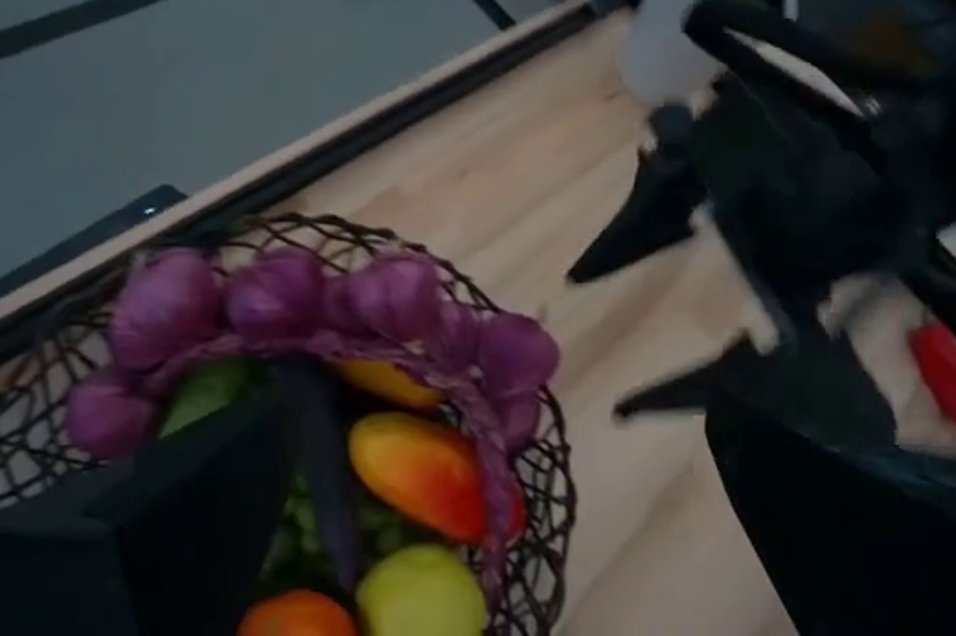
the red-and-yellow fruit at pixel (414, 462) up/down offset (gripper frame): 140mm down
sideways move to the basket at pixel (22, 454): 263mm left
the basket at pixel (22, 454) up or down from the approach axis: down
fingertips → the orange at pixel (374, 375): 273mm
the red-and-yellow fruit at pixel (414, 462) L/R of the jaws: left
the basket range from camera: 338mm
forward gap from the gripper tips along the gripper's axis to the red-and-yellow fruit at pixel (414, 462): 190mm
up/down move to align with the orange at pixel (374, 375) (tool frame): 111mm down
